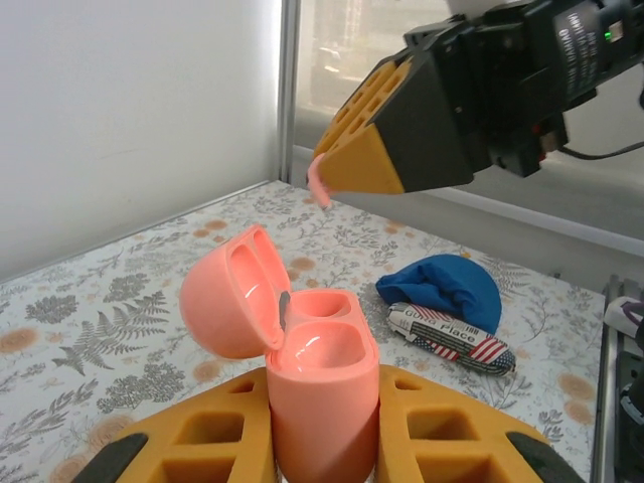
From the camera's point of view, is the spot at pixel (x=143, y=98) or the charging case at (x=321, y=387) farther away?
The spot at pixel (x=143, y=98)
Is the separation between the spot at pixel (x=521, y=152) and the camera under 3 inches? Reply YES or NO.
NO
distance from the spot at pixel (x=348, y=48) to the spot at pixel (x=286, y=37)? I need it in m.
Around 0.139 meters
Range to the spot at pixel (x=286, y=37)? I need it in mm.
Around 861 millimeters
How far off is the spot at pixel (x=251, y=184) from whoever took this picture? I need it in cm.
Around 98.7 centimeters
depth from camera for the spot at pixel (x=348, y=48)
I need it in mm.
Around 856 millimeters
